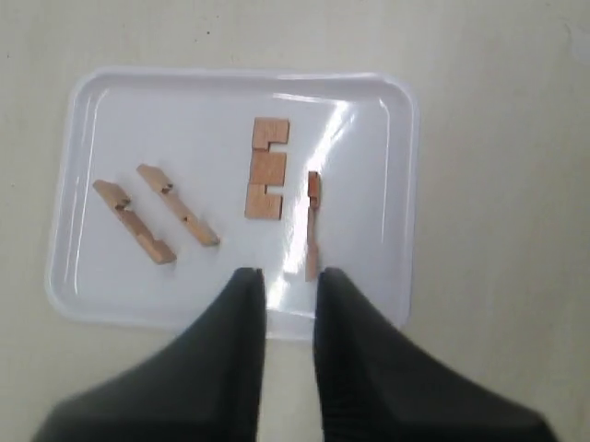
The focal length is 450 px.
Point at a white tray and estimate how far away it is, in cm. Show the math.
Position in the image: (182, 122)
Edges: (57, 194), (413, 209)
Apparent size = sqrt((413 - 57)**2 + (209 - 194)**2) = 356 px
Physical size ~ 26.6 cm
Distance = focal length * physical size / apparent size = 450 * 26.6 / 356 = 33.6 cm
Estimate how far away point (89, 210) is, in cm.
34.8
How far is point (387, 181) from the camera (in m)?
0.315
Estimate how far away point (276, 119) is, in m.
0.330
